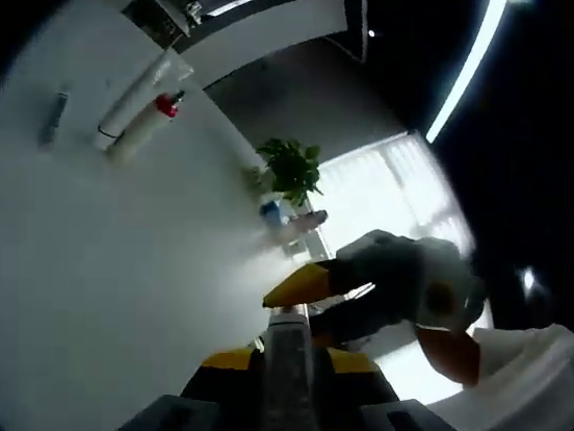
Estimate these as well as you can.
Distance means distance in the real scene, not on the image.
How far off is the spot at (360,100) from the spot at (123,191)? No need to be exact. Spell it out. three hundred centimetres
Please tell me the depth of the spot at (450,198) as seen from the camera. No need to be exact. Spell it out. two hundred nineteen centimetres
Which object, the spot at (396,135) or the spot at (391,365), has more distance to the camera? the spot at (396,135)
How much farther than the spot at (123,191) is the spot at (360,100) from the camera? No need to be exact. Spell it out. two hundred twenty-nine centimetres
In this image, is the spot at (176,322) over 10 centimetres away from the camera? yes
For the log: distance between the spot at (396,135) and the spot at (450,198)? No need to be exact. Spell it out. one hundred three centimetres
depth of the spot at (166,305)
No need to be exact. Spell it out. twenty-six centimetres
